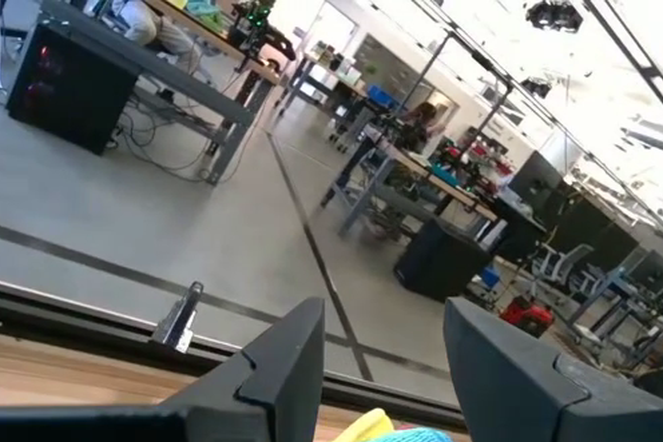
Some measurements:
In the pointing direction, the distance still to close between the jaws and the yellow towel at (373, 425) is 0.10 m.
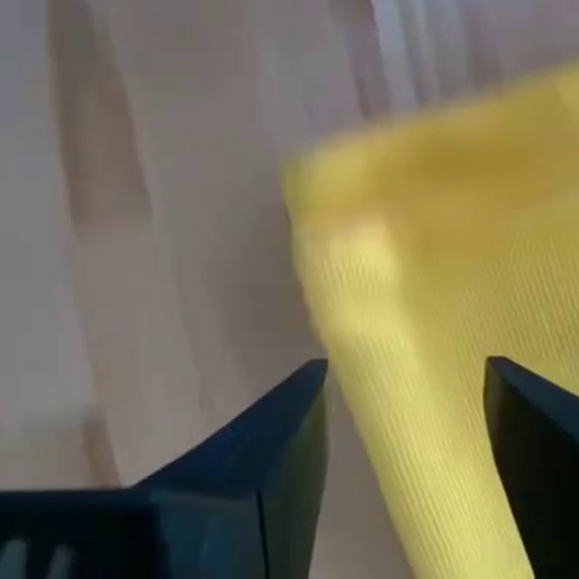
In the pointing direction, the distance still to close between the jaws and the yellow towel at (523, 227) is 0.08 m.
